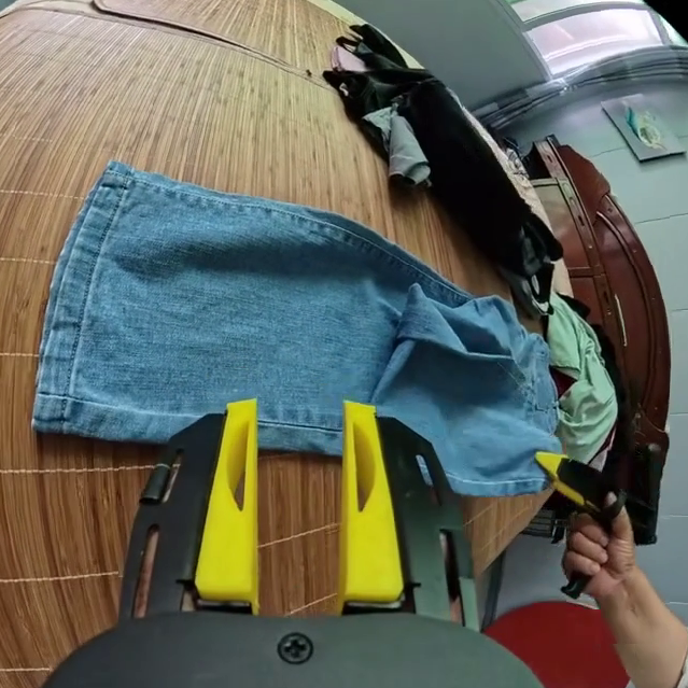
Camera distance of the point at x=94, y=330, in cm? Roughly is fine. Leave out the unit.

20

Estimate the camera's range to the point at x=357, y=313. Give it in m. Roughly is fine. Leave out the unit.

0.41

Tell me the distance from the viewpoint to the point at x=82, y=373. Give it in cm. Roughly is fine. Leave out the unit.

18

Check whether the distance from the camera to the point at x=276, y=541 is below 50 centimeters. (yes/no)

Yes

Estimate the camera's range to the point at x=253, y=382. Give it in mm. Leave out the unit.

290

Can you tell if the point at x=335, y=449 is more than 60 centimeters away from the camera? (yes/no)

No

